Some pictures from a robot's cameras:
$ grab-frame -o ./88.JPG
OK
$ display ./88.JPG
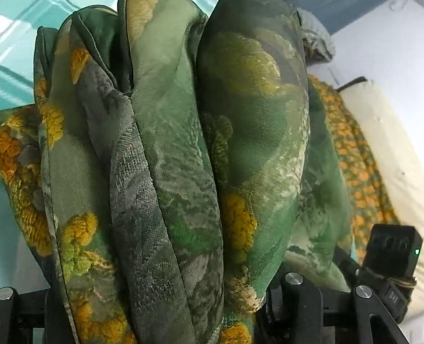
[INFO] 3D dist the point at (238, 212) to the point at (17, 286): 145 mm.
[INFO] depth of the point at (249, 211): 67 mm.
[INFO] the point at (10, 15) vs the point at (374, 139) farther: The point at (374, 139).
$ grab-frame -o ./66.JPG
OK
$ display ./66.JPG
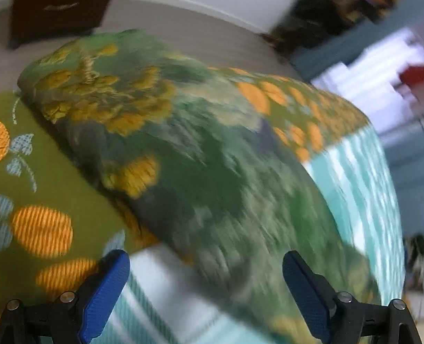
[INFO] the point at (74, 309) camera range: 56 mm.
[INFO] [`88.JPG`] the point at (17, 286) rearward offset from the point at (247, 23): 31 mm.
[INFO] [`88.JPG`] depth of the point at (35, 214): 80 mm.
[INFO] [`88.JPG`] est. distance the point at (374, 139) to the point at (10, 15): 1723 mm.
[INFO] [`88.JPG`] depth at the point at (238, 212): 68 mm.
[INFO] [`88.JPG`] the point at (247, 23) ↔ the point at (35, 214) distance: 109 mm.
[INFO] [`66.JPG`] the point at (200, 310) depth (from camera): 127 mm.
